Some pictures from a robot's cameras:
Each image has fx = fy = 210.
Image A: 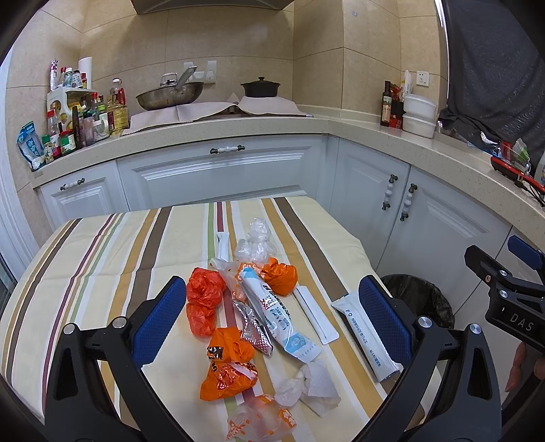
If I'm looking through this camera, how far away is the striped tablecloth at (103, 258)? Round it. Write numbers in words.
twelve inches
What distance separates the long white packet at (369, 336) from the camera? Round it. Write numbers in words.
eight inches
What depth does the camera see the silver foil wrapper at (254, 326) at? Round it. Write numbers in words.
eight inches
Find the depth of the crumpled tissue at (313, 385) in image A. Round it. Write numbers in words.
five inches
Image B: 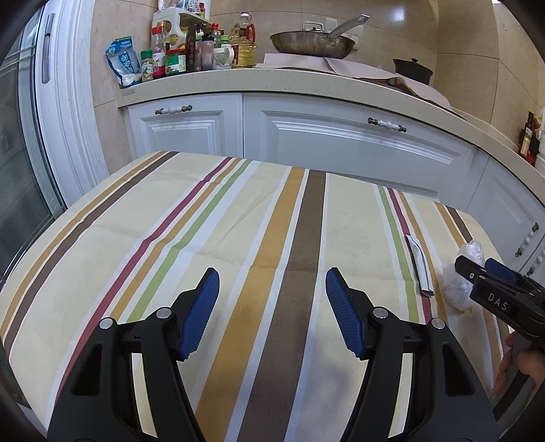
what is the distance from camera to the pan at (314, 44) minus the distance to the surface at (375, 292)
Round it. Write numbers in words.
twelve inches
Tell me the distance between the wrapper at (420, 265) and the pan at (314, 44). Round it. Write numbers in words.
twenty-seven inches
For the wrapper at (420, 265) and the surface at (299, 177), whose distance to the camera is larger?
the surface at (299, 177)
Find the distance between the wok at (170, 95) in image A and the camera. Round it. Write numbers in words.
twenty-five inches
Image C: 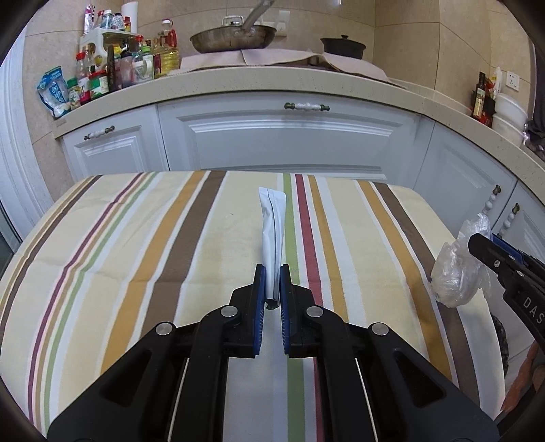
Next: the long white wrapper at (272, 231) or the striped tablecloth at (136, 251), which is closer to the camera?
the long white wrapper
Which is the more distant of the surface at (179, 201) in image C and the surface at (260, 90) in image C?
the surface at (260, 90) in image C
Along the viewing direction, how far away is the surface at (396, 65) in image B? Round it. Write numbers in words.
twenty-two inches
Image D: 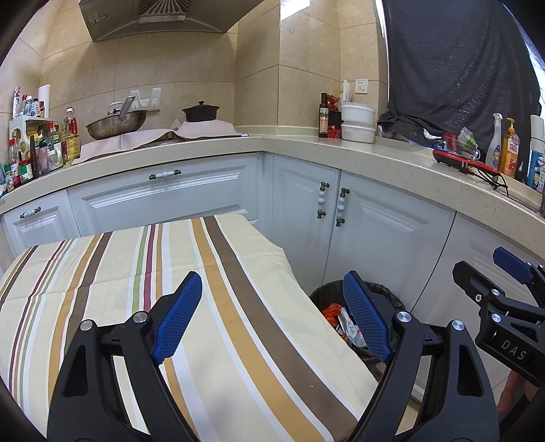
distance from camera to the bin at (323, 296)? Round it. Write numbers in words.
twenty-one inches
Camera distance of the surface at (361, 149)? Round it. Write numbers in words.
twenty inches
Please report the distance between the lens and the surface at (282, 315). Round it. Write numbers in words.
ten inches
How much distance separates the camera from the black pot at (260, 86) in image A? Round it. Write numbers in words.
thirty-two inches
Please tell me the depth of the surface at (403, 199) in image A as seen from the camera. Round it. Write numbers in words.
twenty-one inches
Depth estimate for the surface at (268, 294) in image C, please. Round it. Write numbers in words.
four inches
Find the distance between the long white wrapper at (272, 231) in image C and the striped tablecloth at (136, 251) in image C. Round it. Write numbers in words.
seven inches
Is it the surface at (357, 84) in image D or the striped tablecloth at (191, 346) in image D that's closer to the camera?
the striped tablecloth at (191, 346) in image D
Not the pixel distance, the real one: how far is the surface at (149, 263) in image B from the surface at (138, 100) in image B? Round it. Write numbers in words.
twenty-two inches
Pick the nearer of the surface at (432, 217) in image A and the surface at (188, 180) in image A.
the surface at (432, 217) in image A
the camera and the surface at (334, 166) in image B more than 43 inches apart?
no
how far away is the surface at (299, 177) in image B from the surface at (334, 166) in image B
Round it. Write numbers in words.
eleven inches
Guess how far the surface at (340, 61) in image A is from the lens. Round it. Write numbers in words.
twenty-eight inches
